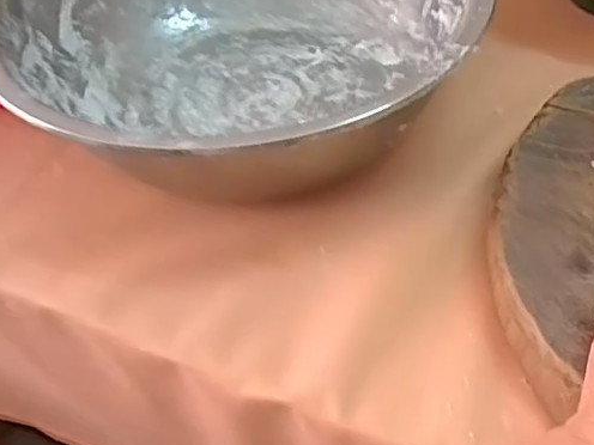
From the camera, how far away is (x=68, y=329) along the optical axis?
1.503 feet

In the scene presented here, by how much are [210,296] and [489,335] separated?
175mm

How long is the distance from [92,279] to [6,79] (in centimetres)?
13.1

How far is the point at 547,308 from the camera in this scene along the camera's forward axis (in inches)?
13.65

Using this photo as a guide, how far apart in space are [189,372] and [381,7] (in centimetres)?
35.8

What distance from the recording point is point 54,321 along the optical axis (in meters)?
0.461

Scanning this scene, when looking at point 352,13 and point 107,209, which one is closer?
point 107,209

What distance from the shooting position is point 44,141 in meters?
0.559

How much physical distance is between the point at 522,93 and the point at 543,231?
18.8cm

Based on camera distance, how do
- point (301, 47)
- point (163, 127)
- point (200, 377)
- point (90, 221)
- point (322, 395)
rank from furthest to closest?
point (301, 47) → point (163, 127) → point (90, 221) → point (200, 377) → point (322, 395)

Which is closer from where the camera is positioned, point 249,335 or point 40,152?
point 249,335

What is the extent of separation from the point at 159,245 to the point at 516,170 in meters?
0.243

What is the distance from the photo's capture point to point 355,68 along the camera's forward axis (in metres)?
0.572

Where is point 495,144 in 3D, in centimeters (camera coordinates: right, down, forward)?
(14.9, -5.9, 49.1)

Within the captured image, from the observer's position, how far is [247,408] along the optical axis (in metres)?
0.395

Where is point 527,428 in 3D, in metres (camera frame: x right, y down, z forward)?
(0.123, 0.111, 0.341)

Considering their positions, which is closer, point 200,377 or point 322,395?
point 322,395

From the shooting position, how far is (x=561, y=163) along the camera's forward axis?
416 mm

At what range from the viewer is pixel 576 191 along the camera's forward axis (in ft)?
1.306

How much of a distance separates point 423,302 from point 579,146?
0.488ft

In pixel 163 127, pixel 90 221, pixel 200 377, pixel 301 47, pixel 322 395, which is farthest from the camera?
pixel 301 47

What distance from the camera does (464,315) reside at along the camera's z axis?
39.0cm

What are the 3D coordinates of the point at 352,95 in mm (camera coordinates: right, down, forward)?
(46, -103, 546)
